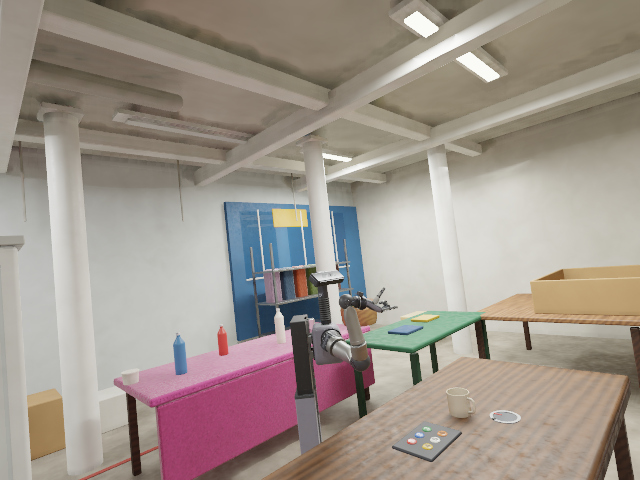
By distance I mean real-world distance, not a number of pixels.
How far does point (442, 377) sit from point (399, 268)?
5423 millimetres

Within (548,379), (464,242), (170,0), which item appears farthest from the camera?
(464,242)

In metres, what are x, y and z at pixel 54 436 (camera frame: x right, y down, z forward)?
(-2.564, 1.898, 3.431)

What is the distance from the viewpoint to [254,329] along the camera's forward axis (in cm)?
598.2

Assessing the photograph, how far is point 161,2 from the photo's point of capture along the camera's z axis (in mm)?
2251

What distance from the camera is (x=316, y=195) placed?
462.5 centimetres

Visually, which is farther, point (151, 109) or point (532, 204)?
point (532, 204)

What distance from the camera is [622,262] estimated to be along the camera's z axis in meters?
4.880

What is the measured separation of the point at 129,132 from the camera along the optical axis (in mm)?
4143

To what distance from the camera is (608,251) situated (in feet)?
16.350

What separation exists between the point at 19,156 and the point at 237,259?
305.4 centimetres

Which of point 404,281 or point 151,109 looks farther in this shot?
point 404,281

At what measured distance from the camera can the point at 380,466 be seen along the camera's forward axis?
4.267ft

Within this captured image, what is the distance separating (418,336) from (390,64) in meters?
2.356

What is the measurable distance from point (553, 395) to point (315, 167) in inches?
141.32

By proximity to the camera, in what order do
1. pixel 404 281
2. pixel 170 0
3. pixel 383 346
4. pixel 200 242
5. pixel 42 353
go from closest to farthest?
pixel 170 0
pixel 383 346
pixel 42 353
pixel 200 242
pixel 404 281

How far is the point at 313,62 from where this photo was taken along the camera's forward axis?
10.249 ft

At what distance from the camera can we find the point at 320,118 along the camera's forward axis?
11.701 ft

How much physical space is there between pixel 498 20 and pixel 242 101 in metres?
2.402

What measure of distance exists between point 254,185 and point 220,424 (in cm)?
453.1

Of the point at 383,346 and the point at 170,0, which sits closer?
the point at 170,0

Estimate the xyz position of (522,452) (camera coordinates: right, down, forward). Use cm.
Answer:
(73.4, 77.0, 128.8)

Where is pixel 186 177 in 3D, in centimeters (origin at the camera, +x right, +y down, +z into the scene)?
(-209.1, -97.9, 556.3)
